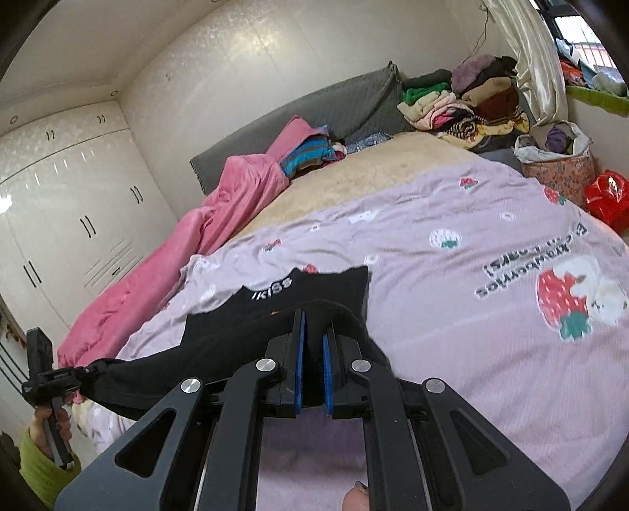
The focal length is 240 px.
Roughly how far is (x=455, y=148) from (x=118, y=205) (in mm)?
2965

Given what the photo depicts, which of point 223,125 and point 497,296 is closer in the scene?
point 497,296

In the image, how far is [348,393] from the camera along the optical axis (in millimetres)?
66

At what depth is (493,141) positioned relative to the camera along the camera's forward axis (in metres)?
1.091

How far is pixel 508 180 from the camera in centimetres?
42.3

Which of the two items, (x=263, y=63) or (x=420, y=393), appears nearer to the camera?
(x=420, y=393)

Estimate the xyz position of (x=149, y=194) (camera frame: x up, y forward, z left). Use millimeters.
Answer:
(789, 2421, 2013)

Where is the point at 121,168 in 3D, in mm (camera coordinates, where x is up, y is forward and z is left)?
(1051, 2019, 2237)

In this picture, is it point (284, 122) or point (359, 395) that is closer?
point (359, 395)

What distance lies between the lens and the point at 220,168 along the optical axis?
7.051ft

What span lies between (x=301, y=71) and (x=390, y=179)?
1.751 meters

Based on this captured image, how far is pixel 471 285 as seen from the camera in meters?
0.284

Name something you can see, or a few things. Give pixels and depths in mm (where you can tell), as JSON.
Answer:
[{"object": "grey headboard", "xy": [315, 114], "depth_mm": 1813}, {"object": "white wardrobe", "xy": [67, 204]}]

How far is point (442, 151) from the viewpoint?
0.879 metres

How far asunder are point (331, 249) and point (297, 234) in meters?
0.214

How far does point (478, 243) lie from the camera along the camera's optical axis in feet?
1.122

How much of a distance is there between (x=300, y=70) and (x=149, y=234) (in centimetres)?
240.9

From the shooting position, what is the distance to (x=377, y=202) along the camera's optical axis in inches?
25.47
